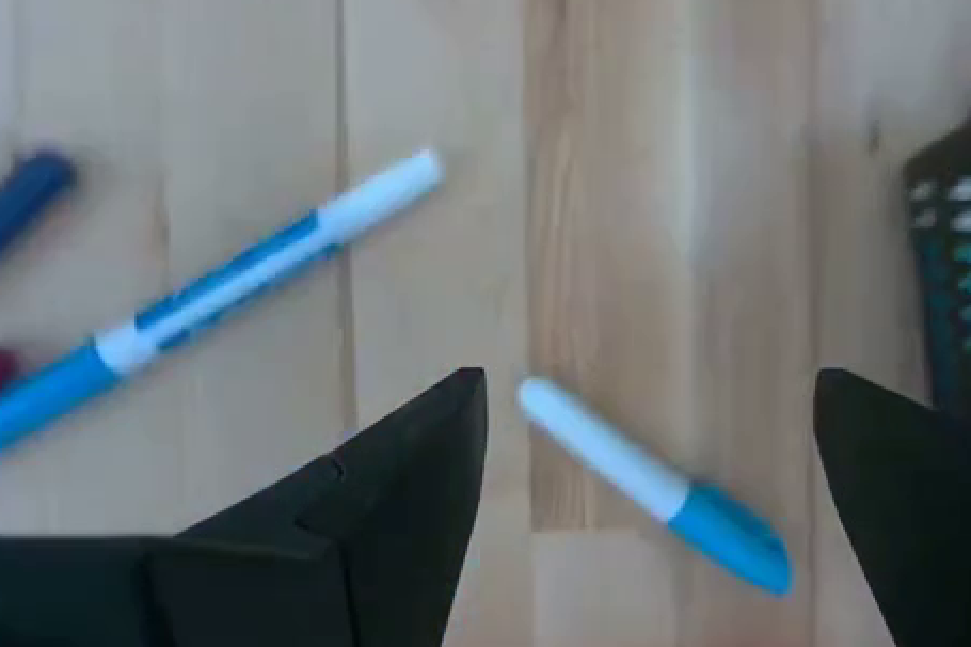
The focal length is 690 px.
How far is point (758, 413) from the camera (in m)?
0.187
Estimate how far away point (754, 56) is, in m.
0.180
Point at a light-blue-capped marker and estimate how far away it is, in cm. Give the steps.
Location: (651, 481)
Edges: (517, 392), (791, 574)
Apparent size = sqrt((791 - 517)^2 + (574 - 392)^2) = 329 px
Real size: about 8.9 cm
Distance = focal length * real size / apparent size = 690 * 8.9 / 329 = 18.7 cm
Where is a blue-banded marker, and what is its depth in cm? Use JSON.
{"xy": [178, 312], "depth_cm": 15.9}
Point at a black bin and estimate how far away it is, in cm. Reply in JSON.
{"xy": [957, 270], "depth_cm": 16.1}
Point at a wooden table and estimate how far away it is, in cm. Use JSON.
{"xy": [605, 141], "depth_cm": 17.7}
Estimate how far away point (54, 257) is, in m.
0.165
